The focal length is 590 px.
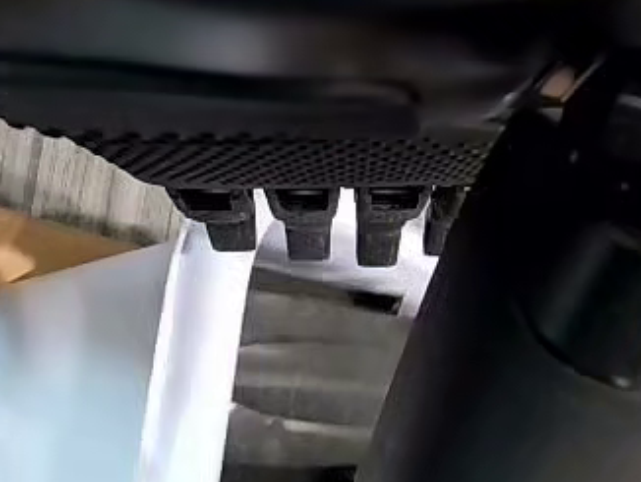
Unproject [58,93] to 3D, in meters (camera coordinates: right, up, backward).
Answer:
(-0.026, 0.014, -0.063)

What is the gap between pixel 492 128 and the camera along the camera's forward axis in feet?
0.221

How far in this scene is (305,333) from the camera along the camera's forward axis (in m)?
0.386

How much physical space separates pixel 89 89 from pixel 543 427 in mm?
59

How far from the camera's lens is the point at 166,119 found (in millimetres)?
66

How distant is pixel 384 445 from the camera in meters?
0.082

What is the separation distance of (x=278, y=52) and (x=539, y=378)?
42mm

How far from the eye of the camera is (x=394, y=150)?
0.081 metres

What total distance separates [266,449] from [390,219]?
0.859 feet

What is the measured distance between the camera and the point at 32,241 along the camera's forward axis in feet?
1.606

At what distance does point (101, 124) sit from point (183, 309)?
0.179 metres

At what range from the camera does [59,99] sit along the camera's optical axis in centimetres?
6.5

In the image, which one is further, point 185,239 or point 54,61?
point 185,239

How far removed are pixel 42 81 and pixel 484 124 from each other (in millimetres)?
45

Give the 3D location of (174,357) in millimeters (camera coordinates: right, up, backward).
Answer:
(-59, -48, -239)

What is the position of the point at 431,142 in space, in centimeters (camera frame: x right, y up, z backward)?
(1.4, 1.2, -7.4)

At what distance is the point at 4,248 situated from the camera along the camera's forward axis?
476 mm

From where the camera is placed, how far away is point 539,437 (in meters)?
0.064

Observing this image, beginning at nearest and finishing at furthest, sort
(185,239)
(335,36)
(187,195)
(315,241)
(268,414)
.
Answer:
1. (335,36)
2. (187,195)
3. (315,241)
4. (185,239)
5. (268,414)

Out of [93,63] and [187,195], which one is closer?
[93,63]

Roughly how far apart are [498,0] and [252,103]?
0.025m

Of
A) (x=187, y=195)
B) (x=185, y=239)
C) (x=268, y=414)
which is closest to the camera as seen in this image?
(x=187, y=195)

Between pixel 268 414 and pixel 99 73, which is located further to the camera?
pixel 268 414
